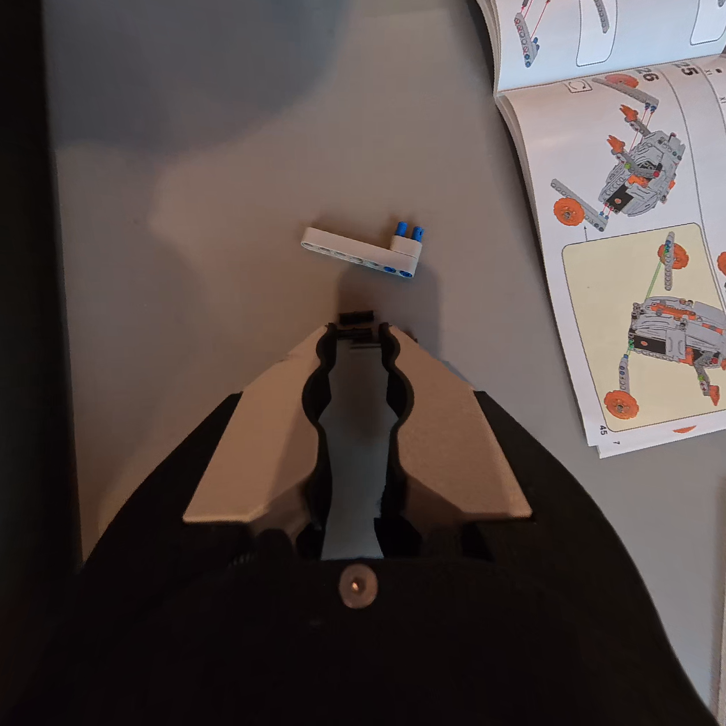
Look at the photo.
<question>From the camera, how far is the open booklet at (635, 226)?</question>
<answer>15.8cm</answer>
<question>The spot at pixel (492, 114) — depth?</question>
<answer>16.8cm</answer>
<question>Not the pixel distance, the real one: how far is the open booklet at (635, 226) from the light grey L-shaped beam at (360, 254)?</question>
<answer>13.4cm</answer>
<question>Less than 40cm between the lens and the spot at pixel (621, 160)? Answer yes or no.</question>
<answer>yes</answer>
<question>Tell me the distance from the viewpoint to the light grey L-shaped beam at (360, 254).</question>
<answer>15.2cm</answer>
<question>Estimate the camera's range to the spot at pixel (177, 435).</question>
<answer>14.9cm</answer>
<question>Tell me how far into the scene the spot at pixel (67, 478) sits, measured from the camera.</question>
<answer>14.3cm</answer>
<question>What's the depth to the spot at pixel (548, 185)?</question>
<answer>15.5cm</answer>
